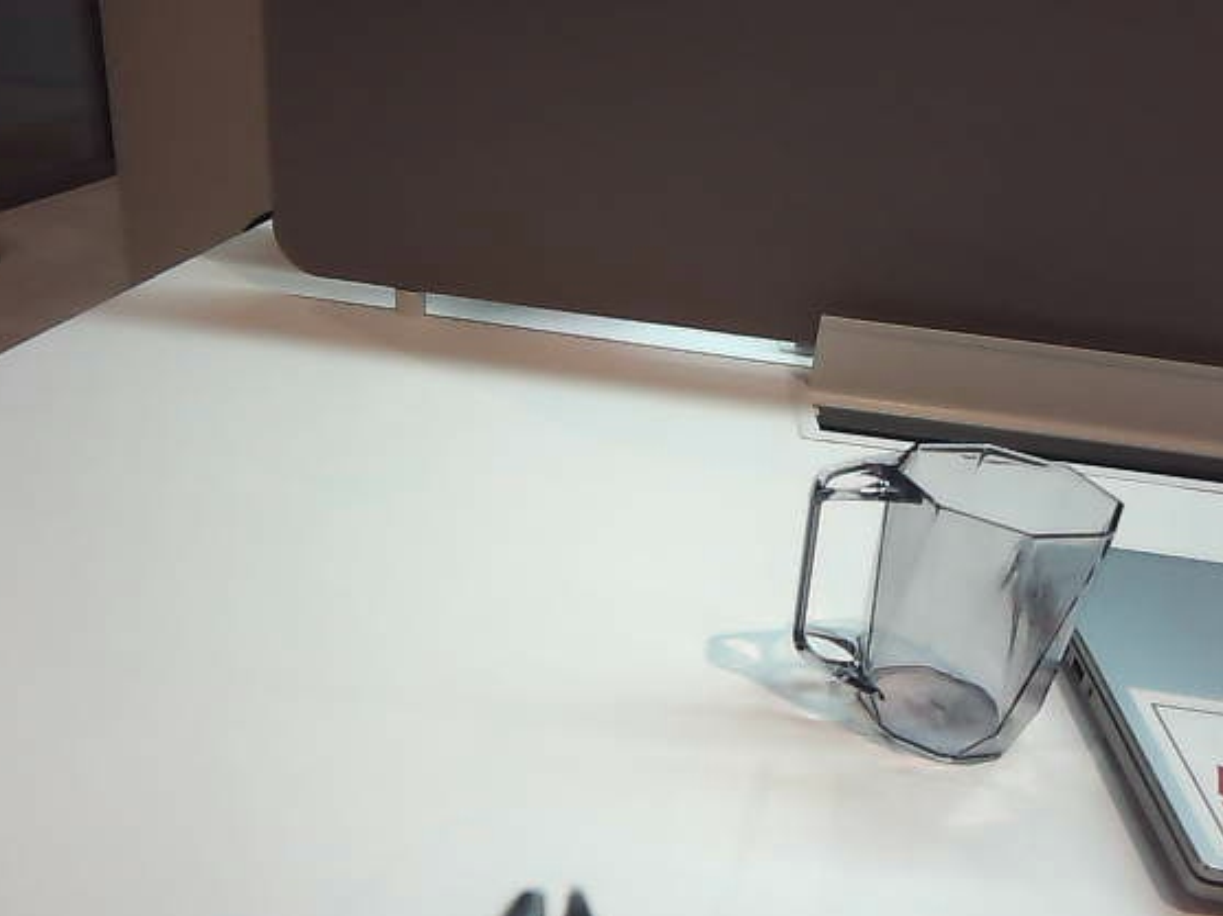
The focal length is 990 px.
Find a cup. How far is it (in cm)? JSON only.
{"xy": [995, 537], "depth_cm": 33.1}
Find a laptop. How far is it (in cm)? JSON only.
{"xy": [1199, 664], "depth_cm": 42.3}
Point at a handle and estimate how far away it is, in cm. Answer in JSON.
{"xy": [888, 477], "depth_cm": 36.1}
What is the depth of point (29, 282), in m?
3.127
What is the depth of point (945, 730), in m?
0.375
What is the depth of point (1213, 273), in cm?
72.6
